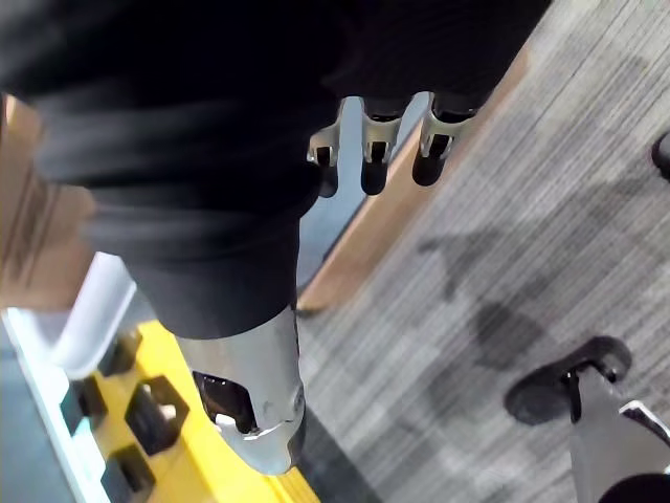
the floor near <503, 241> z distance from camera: 0.537 metres
